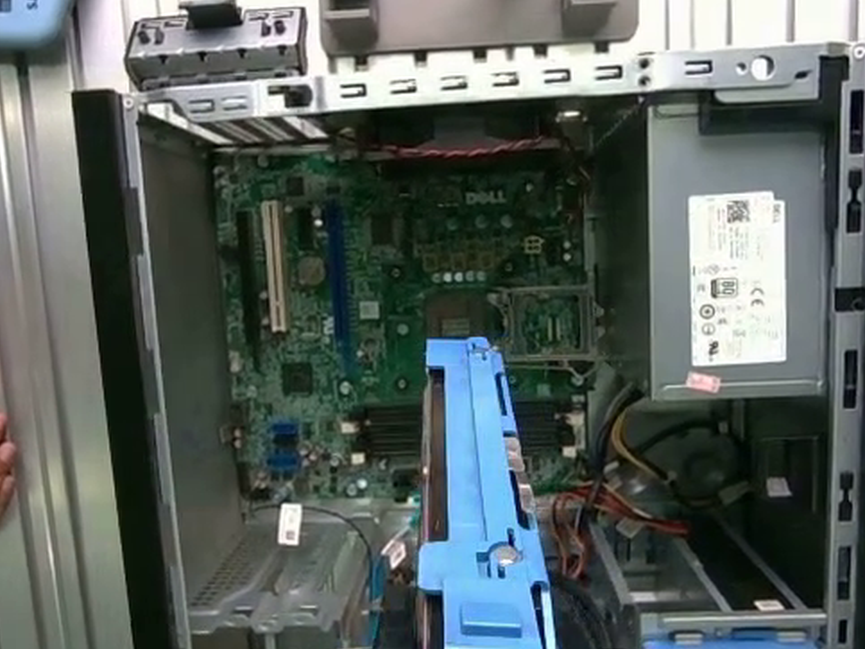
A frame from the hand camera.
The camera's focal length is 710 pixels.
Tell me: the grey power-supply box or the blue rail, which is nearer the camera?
The blue rail
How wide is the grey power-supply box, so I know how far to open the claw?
9.7 centimeters
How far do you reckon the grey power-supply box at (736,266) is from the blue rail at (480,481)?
20.9 centimeters
